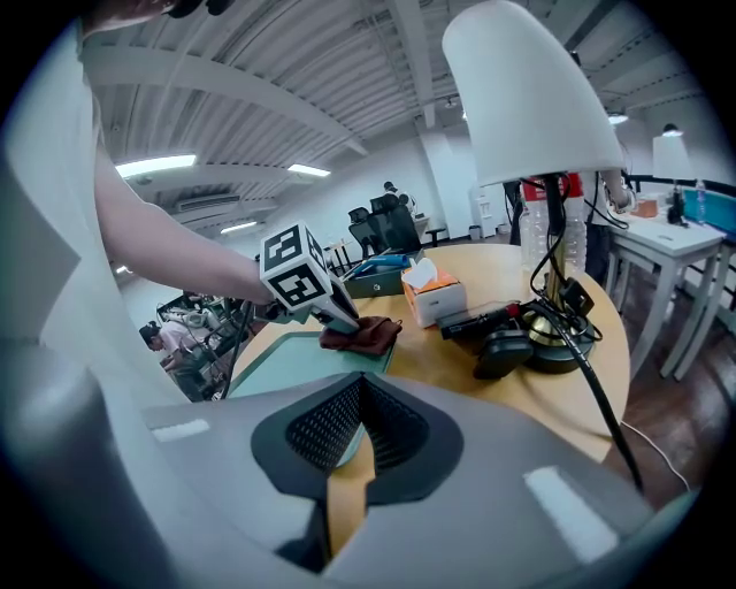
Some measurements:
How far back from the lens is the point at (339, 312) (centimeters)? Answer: around 26.4 cm
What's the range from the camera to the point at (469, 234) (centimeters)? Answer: around 347.9 cm
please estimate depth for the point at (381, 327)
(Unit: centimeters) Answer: around 29.2 cm
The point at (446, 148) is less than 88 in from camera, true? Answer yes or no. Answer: no
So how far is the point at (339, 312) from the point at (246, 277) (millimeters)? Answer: around 141 mm
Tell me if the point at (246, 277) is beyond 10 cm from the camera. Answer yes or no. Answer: yes
